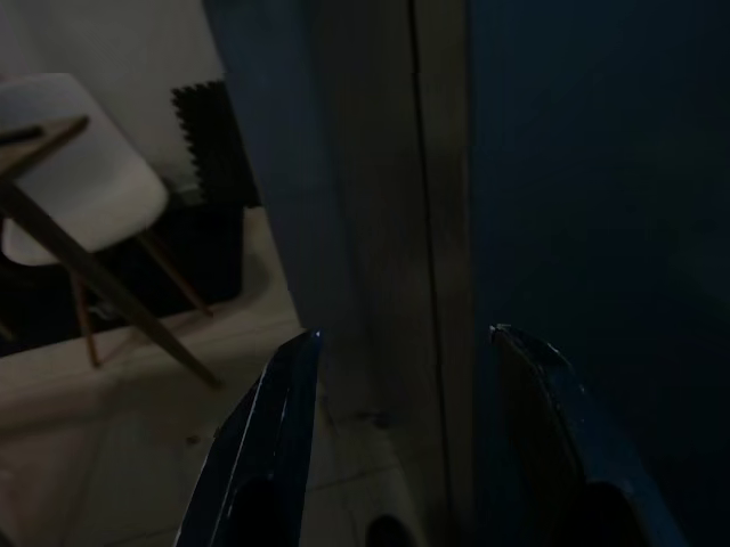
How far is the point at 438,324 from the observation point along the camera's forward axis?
0.282 meters

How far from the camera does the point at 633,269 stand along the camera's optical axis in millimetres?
219

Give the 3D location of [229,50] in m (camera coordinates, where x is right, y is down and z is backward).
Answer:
(-0.181, -0.290, -0.624)

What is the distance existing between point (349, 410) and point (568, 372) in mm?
983

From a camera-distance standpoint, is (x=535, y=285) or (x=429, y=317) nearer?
(x=535, y=285)

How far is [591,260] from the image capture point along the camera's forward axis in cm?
21.1

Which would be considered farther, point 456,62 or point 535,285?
point 535,285

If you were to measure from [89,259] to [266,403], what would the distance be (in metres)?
0.961

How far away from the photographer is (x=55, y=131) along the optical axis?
2.475ft

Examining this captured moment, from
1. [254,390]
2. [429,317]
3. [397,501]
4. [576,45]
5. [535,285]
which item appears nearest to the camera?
[254,390]

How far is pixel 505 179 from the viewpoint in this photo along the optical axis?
0.182m

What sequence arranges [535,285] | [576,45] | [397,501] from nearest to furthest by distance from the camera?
[576,45] → [535,285] → [397,501]

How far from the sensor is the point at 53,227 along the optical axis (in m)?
0.835

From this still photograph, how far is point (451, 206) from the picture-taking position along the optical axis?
0.209 metres

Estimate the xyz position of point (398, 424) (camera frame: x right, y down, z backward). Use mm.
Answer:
(54, 252, -745)

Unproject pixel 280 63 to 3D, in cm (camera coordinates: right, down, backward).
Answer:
(-11.6, -28.0, -63.8)

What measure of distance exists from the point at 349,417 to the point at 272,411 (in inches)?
39.42

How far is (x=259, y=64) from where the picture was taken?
0.636 metres

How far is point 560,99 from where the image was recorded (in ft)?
0.554

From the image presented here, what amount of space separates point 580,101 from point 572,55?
18 millimetres

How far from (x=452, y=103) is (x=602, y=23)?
5.5 cm

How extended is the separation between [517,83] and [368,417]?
0.956m

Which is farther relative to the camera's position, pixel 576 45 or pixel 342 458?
pixel 342 458
